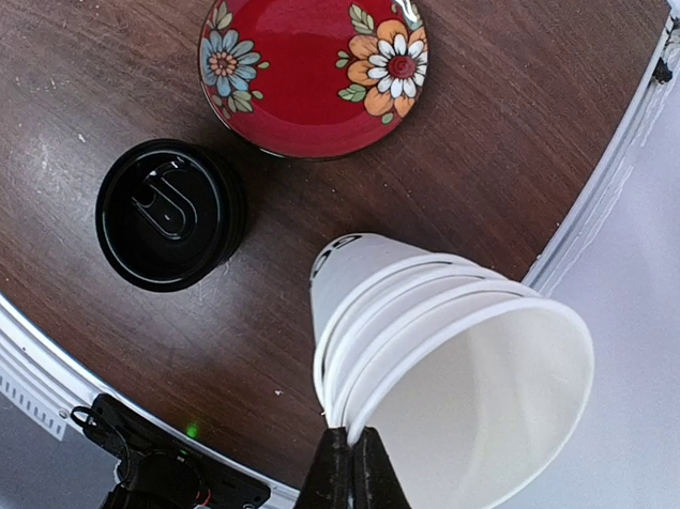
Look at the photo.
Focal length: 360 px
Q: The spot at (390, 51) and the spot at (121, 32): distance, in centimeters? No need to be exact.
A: ~21 cm.
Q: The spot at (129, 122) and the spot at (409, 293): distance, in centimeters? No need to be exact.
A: ~24 cm.
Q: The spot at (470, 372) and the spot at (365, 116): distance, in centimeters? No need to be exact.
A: ~18 cm.
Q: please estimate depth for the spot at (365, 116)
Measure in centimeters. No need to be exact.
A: ~24 cm.
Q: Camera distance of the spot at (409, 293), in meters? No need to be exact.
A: ~0.11 m.
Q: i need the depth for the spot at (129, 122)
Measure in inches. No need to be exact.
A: ~9 in.
